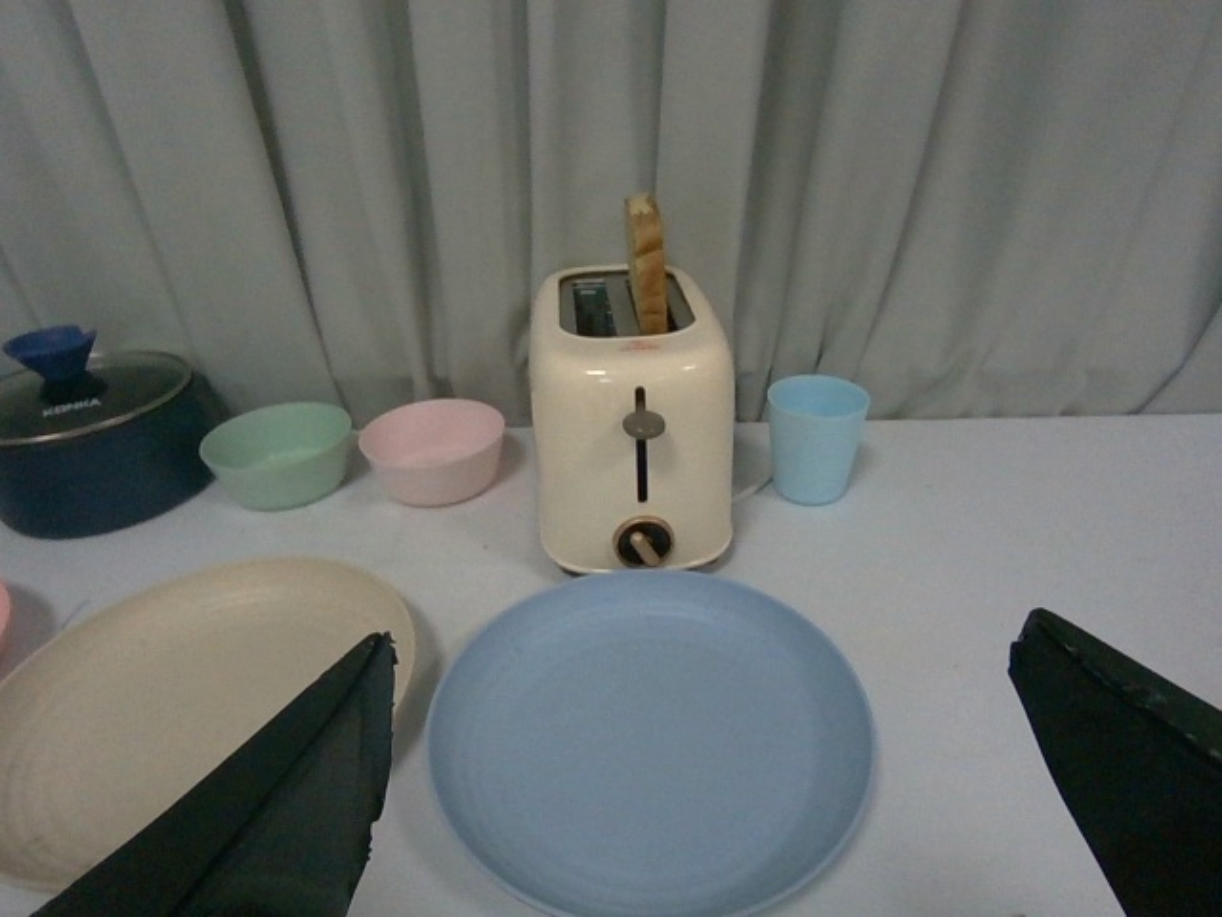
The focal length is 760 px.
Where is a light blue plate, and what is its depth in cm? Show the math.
Position in the image: (650, 734)
Edge pixels: (428, 744), (873, 744)
Apparent size = 873 − 428 = 445 px
Physical size ≈ 21.8 cm
Depth = focal length × physical size ÷ apparent size = 760 × 21.8 ÷ 445 = 37.2 cm
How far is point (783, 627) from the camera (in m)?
0.441
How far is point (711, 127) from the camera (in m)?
0.544
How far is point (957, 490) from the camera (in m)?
0.601
